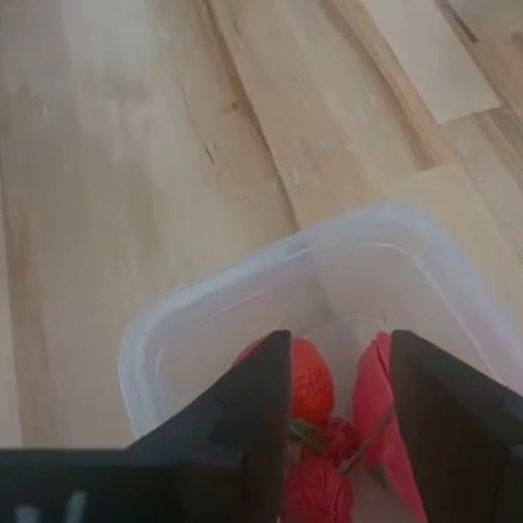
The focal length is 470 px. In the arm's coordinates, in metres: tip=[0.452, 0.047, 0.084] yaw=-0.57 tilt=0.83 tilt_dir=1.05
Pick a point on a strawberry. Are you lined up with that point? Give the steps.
Strawberry: pixel (317, 488)
Where the gripper would land if lowered vertically: (343, 401)
Offset right in the image: about -0.009 m
Offset up in the image: about -0.029 m
Image right, in the arm's axes = (cos(yaw), sin(yaw)) = (cos(-0.57), sin(-0.57)) = (0.842, -0.540)
Image up, in the arm's axes = (-sin(yaw), cos(yaw)) = (0.540, 0.842)
Move = offset right * image right + offset up * image up = -0.009 * (0.842, -0.540) + (-0.029) * (0.540, 0.842) = (-0.023, -0.020) m
Target = tip + move = (0.452, 0.047) + (-0.023, -0.020) = (0.429, 0.027) m
Distance to move = sqrt((-0.023)^2 + (-0.020)^2) = 0.030 m
Lined up (within 0.02 m)? 0.030 >= 0.02, so no
